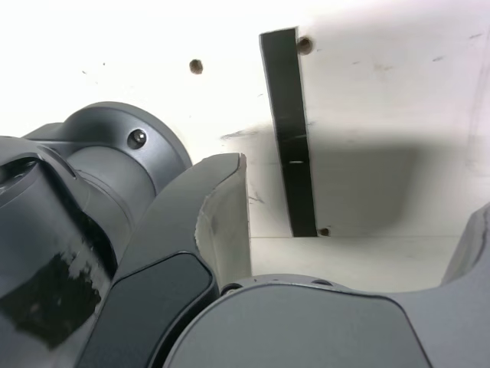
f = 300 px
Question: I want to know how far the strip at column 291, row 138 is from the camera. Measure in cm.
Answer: Around 19.2 centimeters.

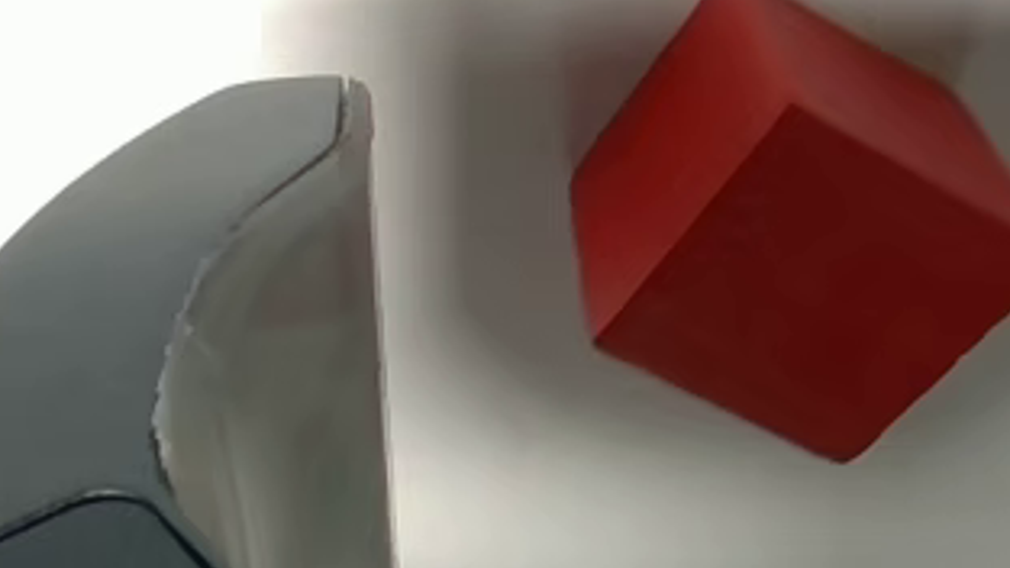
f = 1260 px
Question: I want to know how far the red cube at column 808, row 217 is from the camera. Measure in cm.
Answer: Around 14.5 centimeters.

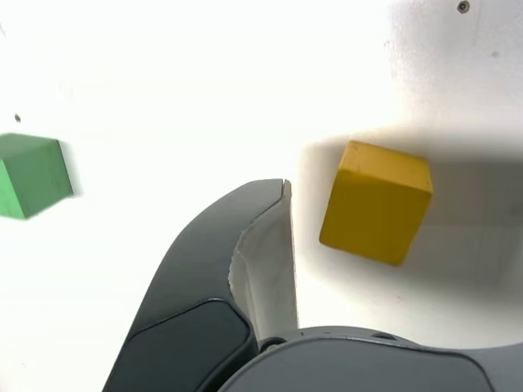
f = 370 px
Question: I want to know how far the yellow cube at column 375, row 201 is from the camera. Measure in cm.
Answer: Around 15.6 centimeters.

